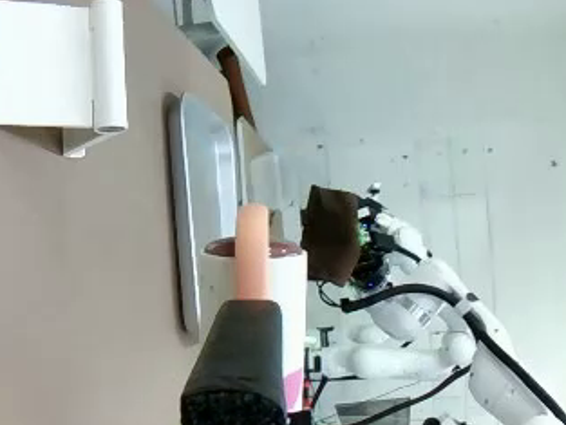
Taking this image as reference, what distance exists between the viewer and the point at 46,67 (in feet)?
1.557

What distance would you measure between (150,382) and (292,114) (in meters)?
3.551

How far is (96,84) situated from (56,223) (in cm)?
13.4

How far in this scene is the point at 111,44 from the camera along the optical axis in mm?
495

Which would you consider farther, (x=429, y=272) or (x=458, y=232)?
(x=458, y=232)

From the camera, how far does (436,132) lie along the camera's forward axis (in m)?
4.012

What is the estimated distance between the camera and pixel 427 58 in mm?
4064

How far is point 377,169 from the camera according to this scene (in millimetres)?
4045

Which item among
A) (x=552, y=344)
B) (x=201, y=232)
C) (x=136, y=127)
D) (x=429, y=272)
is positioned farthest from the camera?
(x=552, y=344)

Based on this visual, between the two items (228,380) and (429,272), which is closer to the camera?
(228,380)

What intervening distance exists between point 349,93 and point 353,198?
3.107 metres

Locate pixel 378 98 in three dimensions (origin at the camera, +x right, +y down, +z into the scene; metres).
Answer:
(0.614, -0.718, 4.093)

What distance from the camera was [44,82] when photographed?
1.550 ft

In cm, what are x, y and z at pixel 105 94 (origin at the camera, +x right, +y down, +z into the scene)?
(-13.5, -9.2, 49.0)

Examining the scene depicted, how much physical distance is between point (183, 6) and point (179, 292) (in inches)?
35.68

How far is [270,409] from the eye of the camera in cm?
11.0

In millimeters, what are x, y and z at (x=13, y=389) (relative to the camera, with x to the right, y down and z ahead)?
(-199, 132, 448)

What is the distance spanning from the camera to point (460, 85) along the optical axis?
4010 millimetres

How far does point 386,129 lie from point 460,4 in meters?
0.905

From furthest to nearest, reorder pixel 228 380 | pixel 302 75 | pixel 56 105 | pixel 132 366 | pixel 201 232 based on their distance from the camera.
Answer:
1. pixel 302 75
2. pixel 201 232
3. pixel 132 366
4. pixel 56 105
5. pixel 228 380

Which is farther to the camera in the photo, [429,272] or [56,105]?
[429,272]

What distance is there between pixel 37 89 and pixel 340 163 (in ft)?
12.018

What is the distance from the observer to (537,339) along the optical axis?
377.5 centimetres
